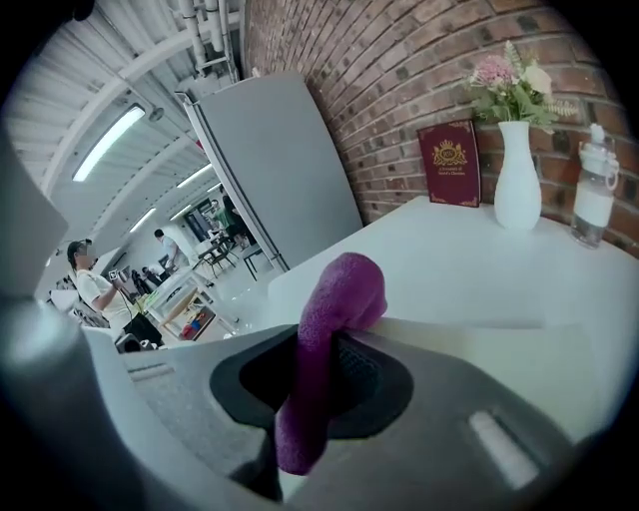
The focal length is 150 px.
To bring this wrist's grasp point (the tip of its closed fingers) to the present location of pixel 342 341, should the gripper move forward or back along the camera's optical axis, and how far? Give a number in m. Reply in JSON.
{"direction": "back", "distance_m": 0.026}

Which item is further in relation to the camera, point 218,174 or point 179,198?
point 179,198

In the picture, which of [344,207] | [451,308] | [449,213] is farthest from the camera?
[344,207]

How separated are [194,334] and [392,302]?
129.7 cm

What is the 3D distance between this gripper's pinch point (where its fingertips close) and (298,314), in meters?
0.179

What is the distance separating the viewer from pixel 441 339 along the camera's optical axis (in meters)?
0.131

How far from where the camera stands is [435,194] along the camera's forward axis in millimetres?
369

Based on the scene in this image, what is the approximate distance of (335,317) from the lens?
0.094m

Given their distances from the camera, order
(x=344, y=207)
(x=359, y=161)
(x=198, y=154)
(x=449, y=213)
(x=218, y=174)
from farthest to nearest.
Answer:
(x=198, y=154)
(x=344, y=207)
(x=359, y=161)
(x=218, y=174)
(x=449, y=213)

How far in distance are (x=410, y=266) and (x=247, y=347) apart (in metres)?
0.275

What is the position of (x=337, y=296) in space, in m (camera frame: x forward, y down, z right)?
(0.099, 0.031, 0.015)

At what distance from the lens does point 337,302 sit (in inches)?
3.83

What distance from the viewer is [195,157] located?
2.718m

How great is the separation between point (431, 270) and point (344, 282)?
20.5 cm

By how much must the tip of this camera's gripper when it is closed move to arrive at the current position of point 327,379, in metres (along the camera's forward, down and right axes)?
(-0.025, 0.032, 0.015)

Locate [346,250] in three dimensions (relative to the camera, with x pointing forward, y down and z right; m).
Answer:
(0.390, -0.004, 0.080)

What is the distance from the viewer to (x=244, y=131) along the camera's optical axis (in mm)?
504

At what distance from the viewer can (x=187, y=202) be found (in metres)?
3.348

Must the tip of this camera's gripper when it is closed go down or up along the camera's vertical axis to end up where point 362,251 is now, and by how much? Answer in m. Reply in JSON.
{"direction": "up", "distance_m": 0.054}

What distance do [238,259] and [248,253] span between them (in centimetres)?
170.0

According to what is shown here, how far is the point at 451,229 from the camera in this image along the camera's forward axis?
267 millimetres

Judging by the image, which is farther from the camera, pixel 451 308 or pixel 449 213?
pixel 449 213

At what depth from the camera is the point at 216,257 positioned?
3.144m

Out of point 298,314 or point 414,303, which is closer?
point 414,303

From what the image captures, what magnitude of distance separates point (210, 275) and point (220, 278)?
640 mm

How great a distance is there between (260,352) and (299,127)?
79.9 centimetres

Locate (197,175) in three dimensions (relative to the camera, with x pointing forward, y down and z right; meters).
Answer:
(3.142, -2.032, -3.162)
